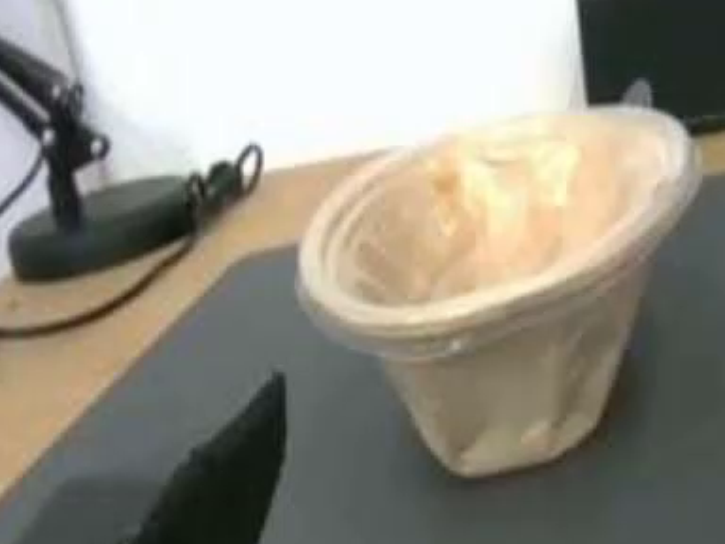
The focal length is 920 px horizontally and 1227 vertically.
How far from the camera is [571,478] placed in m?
0.326

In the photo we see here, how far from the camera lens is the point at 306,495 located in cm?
37.0

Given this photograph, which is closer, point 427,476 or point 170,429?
point 427,476

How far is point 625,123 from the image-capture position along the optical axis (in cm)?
39.7

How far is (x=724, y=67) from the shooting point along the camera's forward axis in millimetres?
648

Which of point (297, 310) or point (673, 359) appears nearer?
point (673, 359)

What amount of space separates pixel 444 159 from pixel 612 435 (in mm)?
142

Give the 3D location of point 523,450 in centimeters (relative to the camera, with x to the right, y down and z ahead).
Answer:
(5.7, 4.7, 32.3)

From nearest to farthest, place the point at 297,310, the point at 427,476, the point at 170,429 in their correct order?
the point at 427,476
the point at 170,429
the point at 297,310

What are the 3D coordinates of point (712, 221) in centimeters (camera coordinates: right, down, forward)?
(19.6, -2.3, 50.1)

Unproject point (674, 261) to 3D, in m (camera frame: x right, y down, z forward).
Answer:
(0.163, -0.006, 0.467)

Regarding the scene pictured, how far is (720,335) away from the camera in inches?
15.09

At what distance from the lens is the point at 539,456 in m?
0.326

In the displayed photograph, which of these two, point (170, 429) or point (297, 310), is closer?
point (170, 429)

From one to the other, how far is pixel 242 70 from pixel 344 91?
0.317 feet

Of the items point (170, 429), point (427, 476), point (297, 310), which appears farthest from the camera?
point (297, 310)

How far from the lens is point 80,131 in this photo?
0.795m

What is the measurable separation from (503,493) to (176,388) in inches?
8.43

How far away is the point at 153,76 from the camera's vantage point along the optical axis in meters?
0.947

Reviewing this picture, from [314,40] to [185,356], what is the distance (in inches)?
16.31

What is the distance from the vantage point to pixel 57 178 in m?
0.795

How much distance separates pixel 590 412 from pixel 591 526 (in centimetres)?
3.9

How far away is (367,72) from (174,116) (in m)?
0.191
